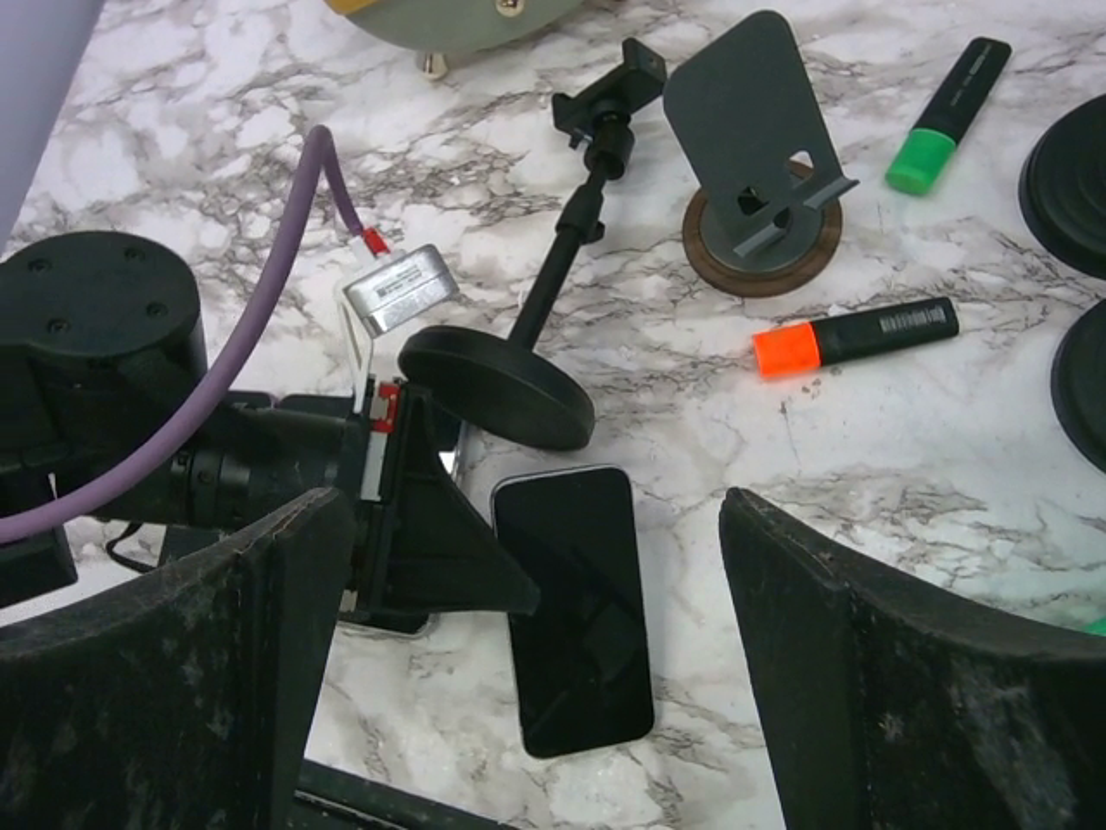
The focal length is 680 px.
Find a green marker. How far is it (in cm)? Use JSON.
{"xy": [954, 108], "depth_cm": 38.6}
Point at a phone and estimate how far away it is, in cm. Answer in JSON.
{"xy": [562, 523], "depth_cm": 37.4}
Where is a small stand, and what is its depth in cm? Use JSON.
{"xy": [762, 220], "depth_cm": 35.4}
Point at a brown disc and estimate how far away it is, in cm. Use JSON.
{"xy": [743, 284], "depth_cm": 40.1}
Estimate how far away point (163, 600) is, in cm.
8.5
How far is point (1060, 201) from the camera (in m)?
0.355
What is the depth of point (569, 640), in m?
0.347
